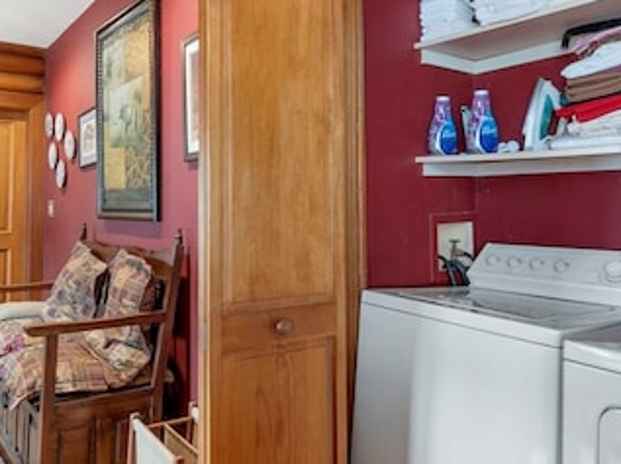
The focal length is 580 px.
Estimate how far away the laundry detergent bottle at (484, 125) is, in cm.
191.6
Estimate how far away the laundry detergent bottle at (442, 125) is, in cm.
195.6
